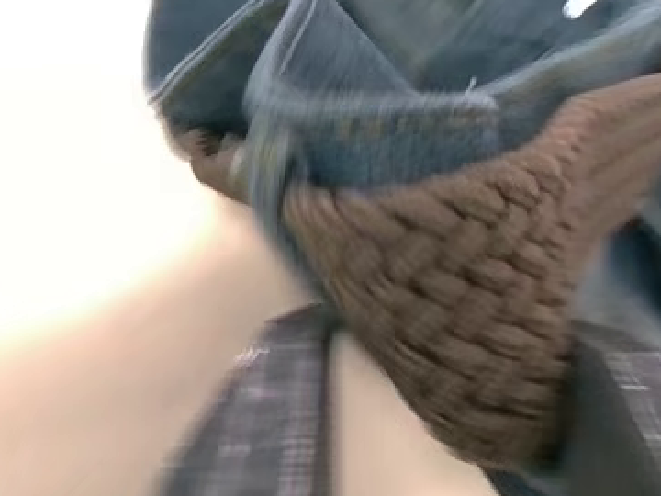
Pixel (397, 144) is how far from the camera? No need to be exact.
Around 9cm.
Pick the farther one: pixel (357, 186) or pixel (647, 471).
Pixel (357, 186).
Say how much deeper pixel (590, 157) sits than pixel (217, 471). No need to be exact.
Around 2cm.
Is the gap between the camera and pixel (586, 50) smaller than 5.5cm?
Nope.
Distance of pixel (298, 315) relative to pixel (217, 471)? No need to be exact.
Around 3cm.
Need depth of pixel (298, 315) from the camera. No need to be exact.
Around 9cm.
